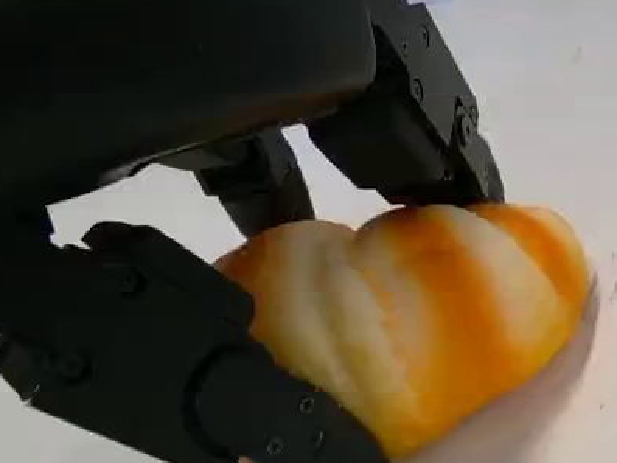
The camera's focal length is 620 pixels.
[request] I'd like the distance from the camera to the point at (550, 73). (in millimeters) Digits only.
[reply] 281
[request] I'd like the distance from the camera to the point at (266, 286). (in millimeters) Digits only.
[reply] 131
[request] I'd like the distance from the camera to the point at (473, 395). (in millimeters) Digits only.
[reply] 136
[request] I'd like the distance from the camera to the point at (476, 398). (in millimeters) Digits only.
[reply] 137
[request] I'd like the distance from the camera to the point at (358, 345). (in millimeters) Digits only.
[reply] 130
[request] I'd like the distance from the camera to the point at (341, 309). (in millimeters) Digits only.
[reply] 132
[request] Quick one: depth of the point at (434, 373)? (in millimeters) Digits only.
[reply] 131
